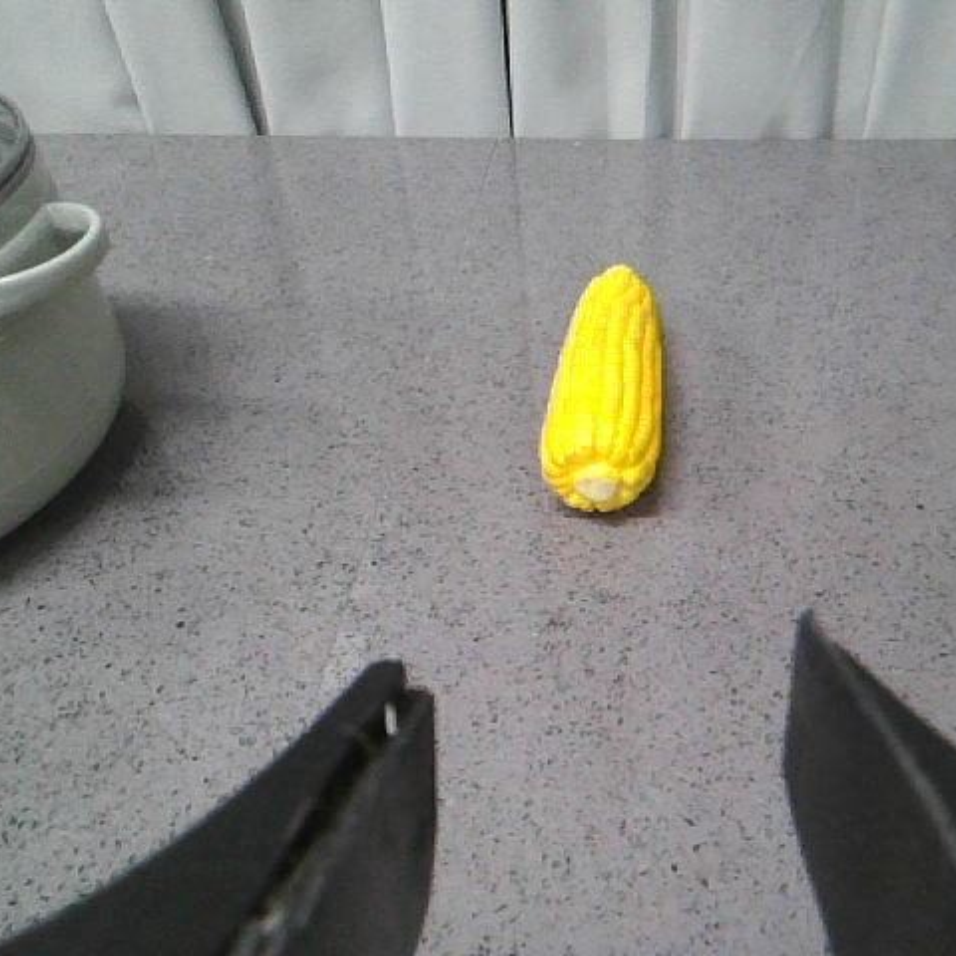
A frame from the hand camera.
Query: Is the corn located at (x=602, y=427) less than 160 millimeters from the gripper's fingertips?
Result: no
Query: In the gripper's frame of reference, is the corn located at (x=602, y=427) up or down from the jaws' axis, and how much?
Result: 6.1 centimeters down.
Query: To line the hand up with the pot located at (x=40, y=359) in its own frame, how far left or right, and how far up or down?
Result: 21.7 centimeters to the left and 2.9 centimeters down.
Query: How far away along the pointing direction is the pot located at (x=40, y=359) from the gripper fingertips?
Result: Approx. 27.3 centimeters.
